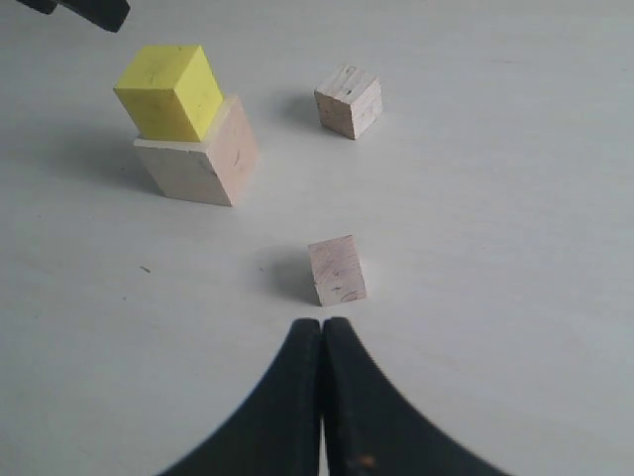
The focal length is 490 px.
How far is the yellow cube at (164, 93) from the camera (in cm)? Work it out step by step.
Actual size: about 9.4 cm
Edge pixels: (116, 93), (222, 93)
Apparent size = 222 - 116 = 106 px
Distance = focal length * actual size / apparent size = 490 * 9.4 / 106 = 43.5 cm
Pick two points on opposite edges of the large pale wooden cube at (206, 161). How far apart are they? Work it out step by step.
Actual size: about 11.0 cm
Edge pixels: (158, 184), (255, 139)
Apparent size = sqrt((255 - 158)^2 + (184 - 139)^2) = 107 px
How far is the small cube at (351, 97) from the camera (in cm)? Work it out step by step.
Actual size: about 7.7 cm
Edge pixels: (324, 126), (374, 75)
Apparent size = sqrt((374 - 324)^2 + (126 - 75)^2) = 71 px
Distance = focal length * actual size / apparent size = 490 * 7.7 / 71 = 53.1 cm
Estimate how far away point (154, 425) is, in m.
0.379
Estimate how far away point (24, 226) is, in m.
0.537
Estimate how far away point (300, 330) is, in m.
0.107
